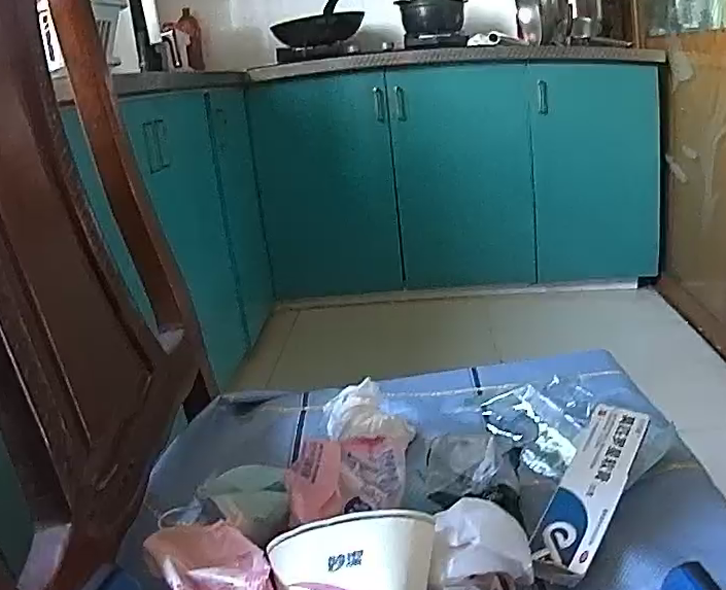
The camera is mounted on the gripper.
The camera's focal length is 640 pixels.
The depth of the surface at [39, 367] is 30.9 cm.
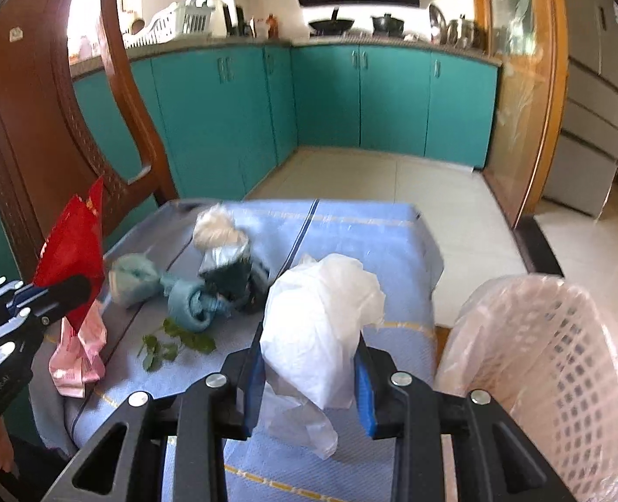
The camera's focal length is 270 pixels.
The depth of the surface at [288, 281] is 10.5 cm.
